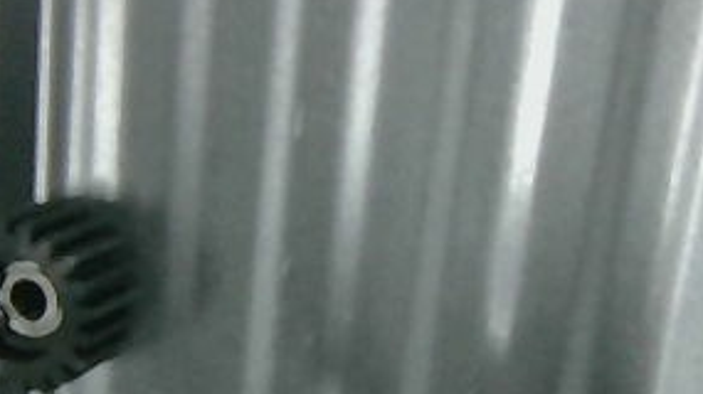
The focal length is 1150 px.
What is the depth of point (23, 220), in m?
0.133
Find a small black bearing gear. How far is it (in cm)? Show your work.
Pixel: (30, 299)
Edge pixels: (11, 214), (68, 377)
Size in the image = √((68 − 11)² + (377 − 214)²) = 173 px
Physical size ≈ 2.0 cm
Depth = focal length × physical size / size in the image = 1150 × 2.0 / 173 = 13.3 cm
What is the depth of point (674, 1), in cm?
13.4
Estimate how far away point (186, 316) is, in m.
0.146
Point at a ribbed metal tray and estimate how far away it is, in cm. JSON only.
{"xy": [645, 102], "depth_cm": 13.8}
